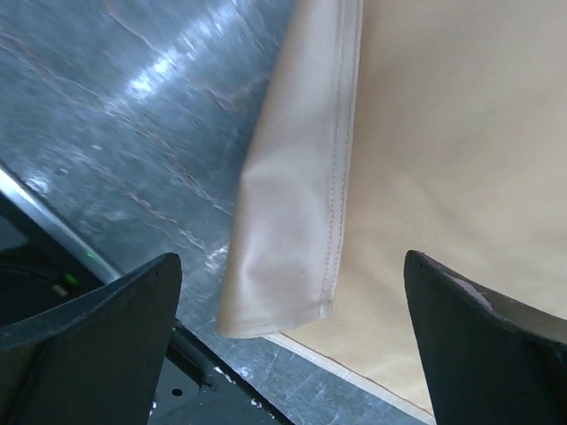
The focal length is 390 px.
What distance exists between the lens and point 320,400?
0.815 ft

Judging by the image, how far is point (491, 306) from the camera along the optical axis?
0.09m

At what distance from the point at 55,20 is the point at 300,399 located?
0.790 ft

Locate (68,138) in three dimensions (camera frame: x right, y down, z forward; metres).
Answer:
(-0.098, -0.034, 0.178)

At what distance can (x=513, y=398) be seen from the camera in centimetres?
7.4

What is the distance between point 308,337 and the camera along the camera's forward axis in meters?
0.23

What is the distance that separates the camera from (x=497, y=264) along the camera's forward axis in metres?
0.21

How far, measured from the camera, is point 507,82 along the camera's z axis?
0.17 metres

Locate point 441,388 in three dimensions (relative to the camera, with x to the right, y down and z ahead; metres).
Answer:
(0.046, 0.051, 0.110)

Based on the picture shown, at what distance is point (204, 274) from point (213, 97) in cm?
9.3

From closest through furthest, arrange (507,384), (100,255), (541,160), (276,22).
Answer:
(507,384)
(276,22)
(541,160)
(100,255)

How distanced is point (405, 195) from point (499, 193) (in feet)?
0.15

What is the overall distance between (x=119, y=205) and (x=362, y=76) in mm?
130

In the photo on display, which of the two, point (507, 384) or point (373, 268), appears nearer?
point (507, 384)

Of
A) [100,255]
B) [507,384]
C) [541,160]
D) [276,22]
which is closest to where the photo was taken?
[507,384]

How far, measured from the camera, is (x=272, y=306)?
0.20m

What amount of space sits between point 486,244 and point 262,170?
0.12 m

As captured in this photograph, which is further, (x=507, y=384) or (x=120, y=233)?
(x=120, y=233)

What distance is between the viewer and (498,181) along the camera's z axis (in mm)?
187

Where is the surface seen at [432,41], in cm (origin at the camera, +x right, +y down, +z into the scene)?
(6.3, -7.2, 16.2)

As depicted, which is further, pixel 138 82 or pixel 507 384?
pixel 138 82

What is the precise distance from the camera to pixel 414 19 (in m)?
0.16

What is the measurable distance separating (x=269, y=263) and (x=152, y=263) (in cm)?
7.1
